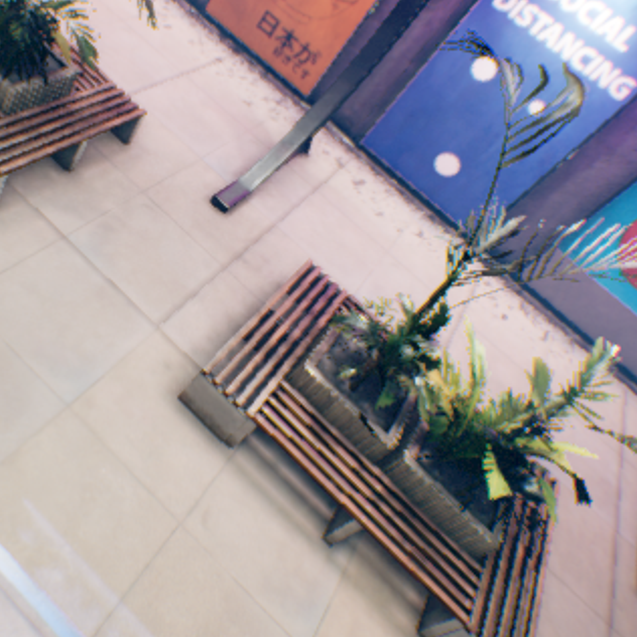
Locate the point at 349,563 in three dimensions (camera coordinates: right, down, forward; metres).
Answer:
(0.23, 2.38, 6.92)

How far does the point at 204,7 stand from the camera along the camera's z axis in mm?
11634

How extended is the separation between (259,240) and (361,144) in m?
3.93

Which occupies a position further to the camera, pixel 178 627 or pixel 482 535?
pixel 482 535

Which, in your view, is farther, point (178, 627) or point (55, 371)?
point (55, 371)

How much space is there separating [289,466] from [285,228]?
3752 millimetres

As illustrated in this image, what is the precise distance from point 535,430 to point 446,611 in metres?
1.90

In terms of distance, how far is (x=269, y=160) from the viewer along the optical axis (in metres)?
9.64

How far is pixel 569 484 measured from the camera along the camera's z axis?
9.87 meters

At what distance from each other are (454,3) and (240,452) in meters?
7.83

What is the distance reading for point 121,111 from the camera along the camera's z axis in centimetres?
787

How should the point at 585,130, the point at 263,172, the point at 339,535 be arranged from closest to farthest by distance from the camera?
the point at 339,535, the point at 263,172, the point at 585,130

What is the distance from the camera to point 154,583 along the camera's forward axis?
557 centimetres

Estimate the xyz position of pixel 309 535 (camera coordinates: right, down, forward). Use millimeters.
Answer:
(-162, 2106, 6807)

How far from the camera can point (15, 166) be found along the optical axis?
6293 millimetres

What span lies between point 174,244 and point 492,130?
592 cm

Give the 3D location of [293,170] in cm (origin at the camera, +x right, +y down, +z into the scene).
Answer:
(-46, -247, 1061)

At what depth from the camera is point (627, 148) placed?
34.9 ft

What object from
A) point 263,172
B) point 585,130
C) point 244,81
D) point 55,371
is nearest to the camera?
point 55,371

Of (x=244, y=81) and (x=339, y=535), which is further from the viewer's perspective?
(x=244, y=81)

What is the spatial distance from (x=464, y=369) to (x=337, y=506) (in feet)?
11.9

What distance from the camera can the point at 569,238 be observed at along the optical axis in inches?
452

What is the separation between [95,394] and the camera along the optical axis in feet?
20.2
